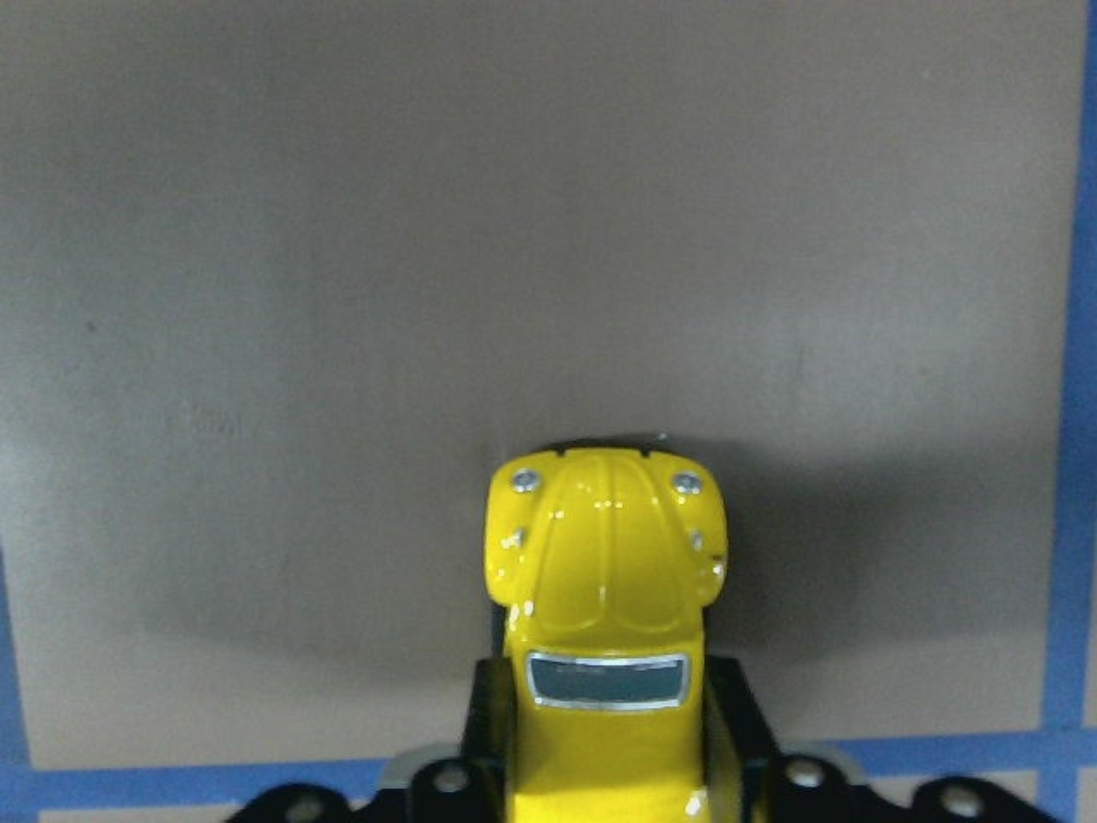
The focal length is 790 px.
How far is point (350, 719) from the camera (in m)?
0.181
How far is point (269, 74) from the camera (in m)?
0.162
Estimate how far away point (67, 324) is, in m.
0.167
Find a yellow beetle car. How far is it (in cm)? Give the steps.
Location: (604, 539)
Edge pixels: (504, 634), (703, 634)
Size in pixels = 703 − 504 = 199 px
Real size ≈ 3.7 cm
Distance from the camera = focal length × real size ÷ size in pixels = 790 × 3.7 ÷ 199 = 14.7 cm
